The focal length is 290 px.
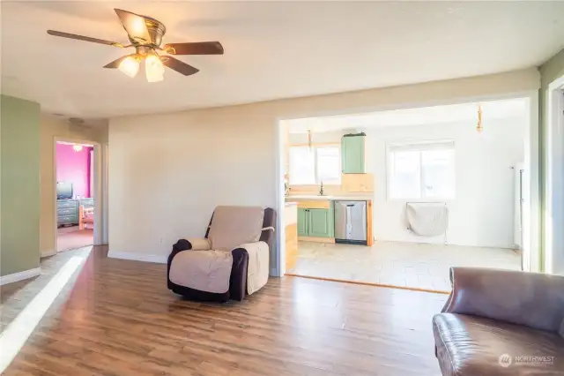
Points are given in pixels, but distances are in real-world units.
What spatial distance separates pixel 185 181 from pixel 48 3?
2832 mm

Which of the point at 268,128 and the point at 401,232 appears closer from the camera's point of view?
the point at 268,128

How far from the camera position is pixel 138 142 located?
4.68m

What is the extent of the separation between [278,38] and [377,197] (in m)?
4.68

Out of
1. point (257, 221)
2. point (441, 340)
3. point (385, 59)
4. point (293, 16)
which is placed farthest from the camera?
point (257, 221)

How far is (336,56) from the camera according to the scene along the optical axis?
2.46 m

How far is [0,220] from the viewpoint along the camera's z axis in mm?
3514

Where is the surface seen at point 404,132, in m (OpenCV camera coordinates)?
(2.48, -1.12, 5.95)

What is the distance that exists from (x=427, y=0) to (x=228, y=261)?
2580 millimetres

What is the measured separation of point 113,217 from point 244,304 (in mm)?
3203

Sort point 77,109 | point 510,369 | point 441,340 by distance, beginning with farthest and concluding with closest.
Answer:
1. point 77,109
2. point 441,340
3. point 510,369

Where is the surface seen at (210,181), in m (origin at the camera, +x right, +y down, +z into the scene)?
(-1.03, -0.10, 4.21)

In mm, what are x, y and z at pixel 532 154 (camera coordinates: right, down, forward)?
(2353, -310, 2750)

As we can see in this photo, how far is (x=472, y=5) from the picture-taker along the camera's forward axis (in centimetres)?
175

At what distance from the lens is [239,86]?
3217 millimetres

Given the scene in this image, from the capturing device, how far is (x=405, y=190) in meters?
6.09

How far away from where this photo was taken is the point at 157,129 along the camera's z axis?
455 centimetres

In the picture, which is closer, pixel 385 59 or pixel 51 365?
pixel 51 365

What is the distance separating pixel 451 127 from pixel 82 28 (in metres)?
5.86

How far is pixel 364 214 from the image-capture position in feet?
18.8

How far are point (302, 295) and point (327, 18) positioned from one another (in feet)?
8.49

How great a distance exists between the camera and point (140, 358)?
6.63ft

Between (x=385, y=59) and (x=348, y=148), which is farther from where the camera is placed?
(x=348, y=148)
